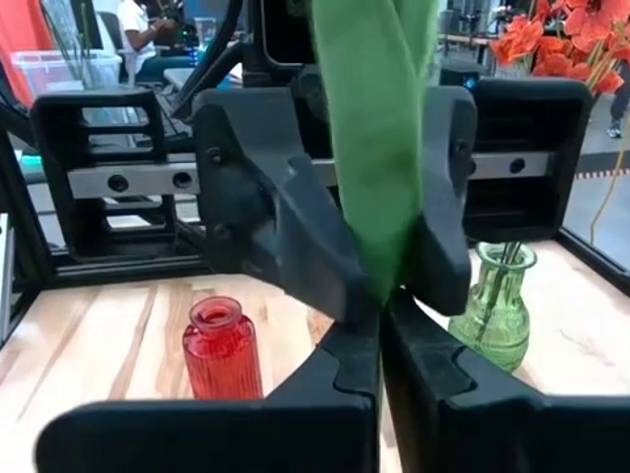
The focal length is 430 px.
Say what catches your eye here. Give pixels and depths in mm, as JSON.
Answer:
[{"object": "leaf", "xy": [381, 275], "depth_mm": 108}]

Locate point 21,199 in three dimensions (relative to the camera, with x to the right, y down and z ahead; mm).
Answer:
(-335, -43, 500)

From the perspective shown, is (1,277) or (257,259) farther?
(1,277)

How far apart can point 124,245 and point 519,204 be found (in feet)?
0.514

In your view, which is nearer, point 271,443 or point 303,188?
point 271,443

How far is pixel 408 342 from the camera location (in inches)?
2.95

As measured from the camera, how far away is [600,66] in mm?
270

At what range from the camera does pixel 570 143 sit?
15.8 cm

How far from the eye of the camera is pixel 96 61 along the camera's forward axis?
0.889 metres

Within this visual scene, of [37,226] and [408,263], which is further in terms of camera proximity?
[37,226]

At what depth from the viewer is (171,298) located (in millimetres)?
532

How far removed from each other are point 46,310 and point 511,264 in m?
0.520

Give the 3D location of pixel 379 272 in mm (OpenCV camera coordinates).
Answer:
(17, 9, 108)

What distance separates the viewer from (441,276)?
0.102 metres

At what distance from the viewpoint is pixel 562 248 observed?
1.993 feet

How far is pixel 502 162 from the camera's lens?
15.9cm

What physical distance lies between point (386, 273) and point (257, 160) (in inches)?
1.97

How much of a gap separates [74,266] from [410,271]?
0.587 m
